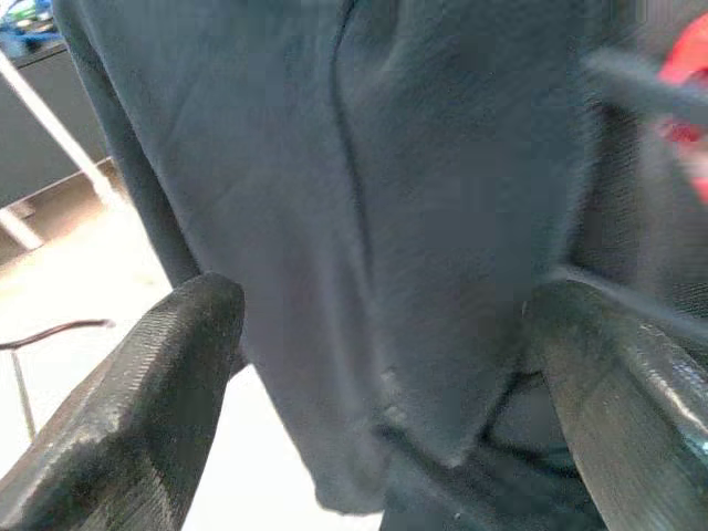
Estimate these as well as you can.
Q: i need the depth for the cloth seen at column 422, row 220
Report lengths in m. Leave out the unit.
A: 0.104
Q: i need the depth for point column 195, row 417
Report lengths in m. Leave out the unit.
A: 0.071
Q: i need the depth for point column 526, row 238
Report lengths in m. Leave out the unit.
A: 0.096
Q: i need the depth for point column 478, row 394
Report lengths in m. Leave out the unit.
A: 0.119
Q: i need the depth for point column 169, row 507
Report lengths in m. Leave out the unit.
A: 0.063
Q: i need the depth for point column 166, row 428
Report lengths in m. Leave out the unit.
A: 0.063
